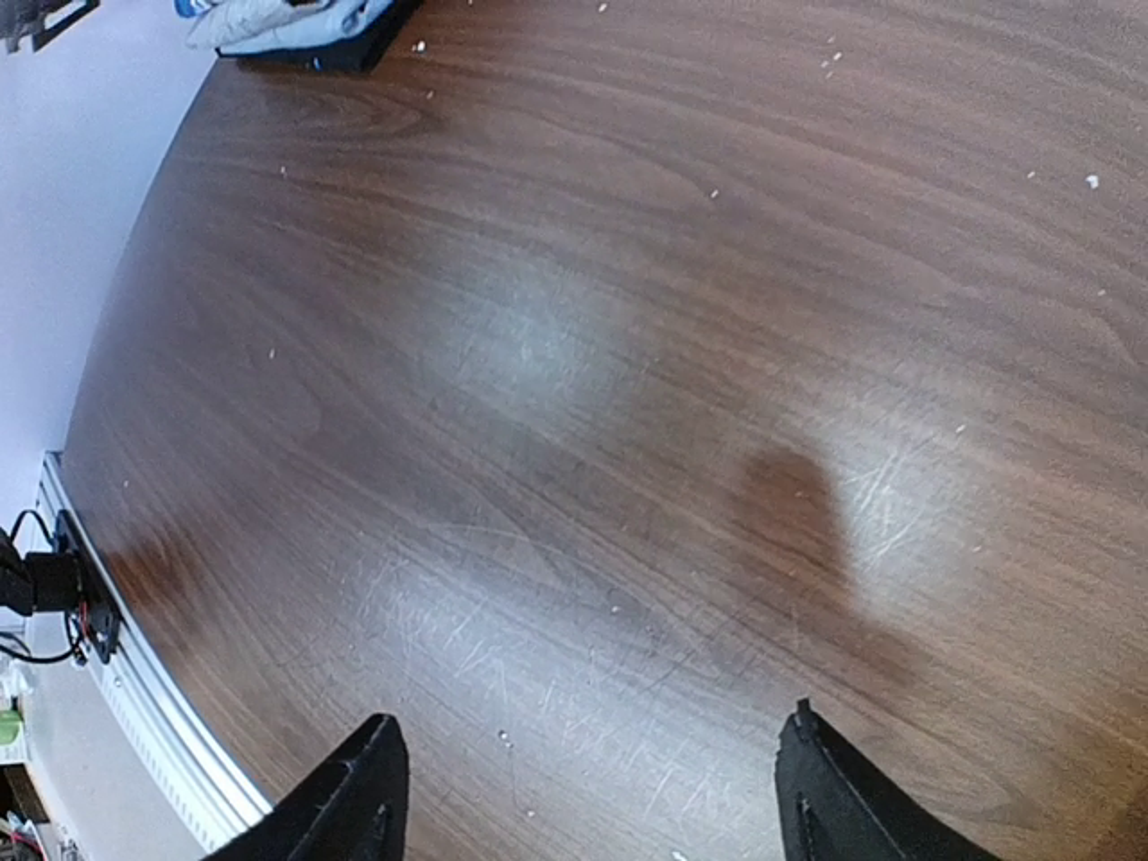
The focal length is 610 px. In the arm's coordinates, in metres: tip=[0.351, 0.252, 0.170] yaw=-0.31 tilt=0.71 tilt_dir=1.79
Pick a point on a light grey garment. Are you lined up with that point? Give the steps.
Light grey garment: pixel (341, 27)
Spot straight below the gripper: (745, 623)
Offset right in the picture ≈ -0.216 m
Offset up in the picture ≈ 0.366 m
Picture right, in the arm's axes = (cos(yaw), sin(yaw)) = (cos(-0.31), sin(-0.31)) = (0.952, -0.305)
Picture up, in the arm's axes = (-sin(yaw), cos(yaw)) = (0.305, 0.952)
Move = offset right * picture right + offset up * picture up = -0.216 * (0.952, -0.305) + 0.366 * (0.305, 0.952) = (-0.094, 0.414) m
Goal = tip + move = (0.351, 0.252) + (-0.094, 0.414) = (0.257, 0.666) m
Length of the move = sqrt((-0.094)^2 + 0.414^2) = 0.425 m
Lined up (within 0.02 m)? 0.425 >= 0.02, so no
